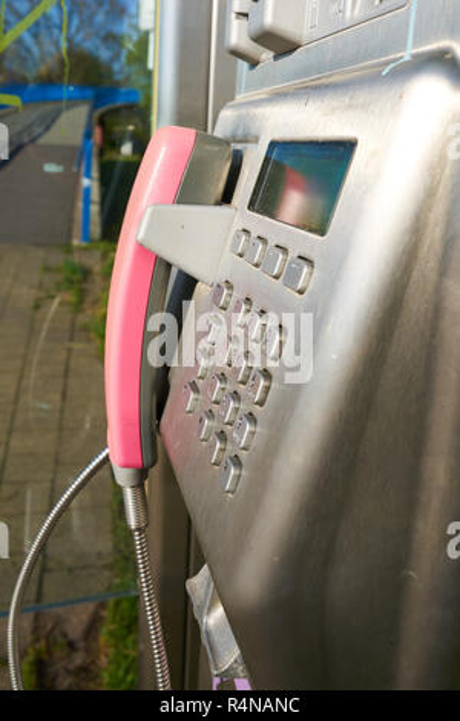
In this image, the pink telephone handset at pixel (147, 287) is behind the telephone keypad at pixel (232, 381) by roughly 9.4 cm.
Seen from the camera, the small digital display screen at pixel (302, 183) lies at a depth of 54.1 cm.
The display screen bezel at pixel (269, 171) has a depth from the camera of 58.1 cm.
